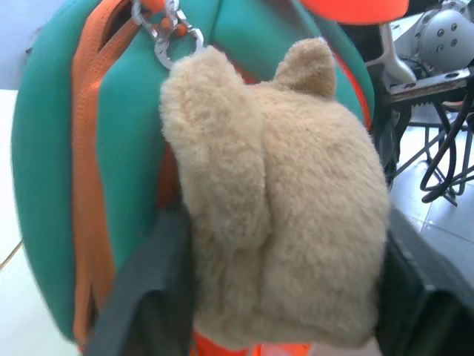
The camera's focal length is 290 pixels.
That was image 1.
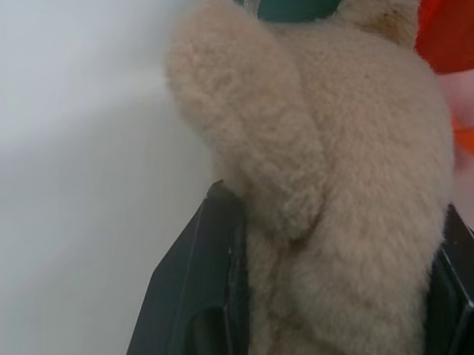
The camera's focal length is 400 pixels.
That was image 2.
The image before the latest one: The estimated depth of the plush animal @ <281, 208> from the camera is 66 mm.
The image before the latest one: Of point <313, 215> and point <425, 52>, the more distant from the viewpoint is point <425, 52>.
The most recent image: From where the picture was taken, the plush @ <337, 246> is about 63 mm away.
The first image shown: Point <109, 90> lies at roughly 84 mm from the camera.
